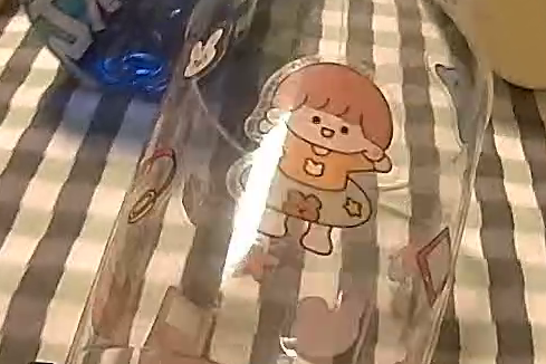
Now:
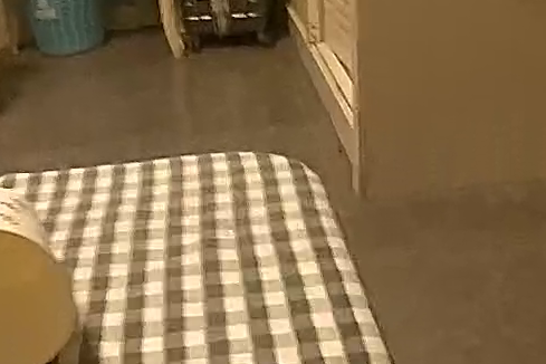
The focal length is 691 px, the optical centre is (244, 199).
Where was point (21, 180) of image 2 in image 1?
out of view
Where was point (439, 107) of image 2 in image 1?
out of view
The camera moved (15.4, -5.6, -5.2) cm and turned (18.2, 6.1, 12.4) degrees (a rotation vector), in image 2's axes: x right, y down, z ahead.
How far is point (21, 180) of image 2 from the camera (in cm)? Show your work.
Match in image 1: out of view, so can't triangulate
Estimated depth ≈ 44.0 cm
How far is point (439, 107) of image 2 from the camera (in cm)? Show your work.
Match in image 1: out of view, so can't triangulate
Estimated depth ≈ 130.6 cm
